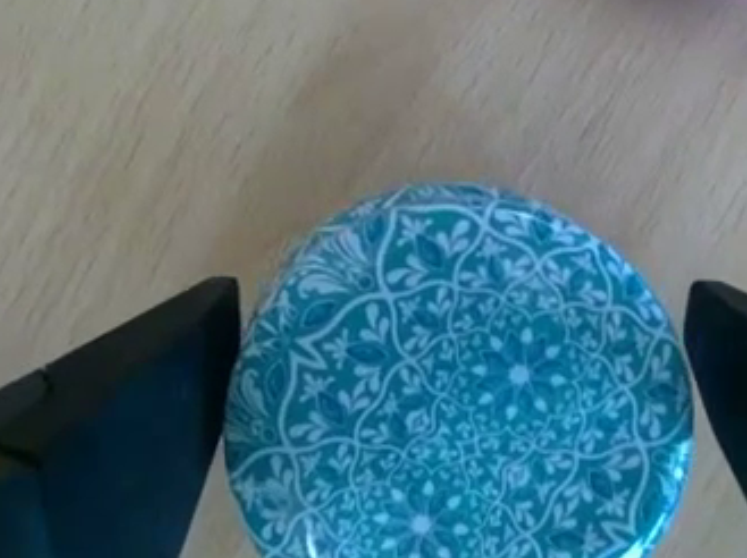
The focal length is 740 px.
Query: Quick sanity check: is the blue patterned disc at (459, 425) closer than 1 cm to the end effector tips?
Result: nope
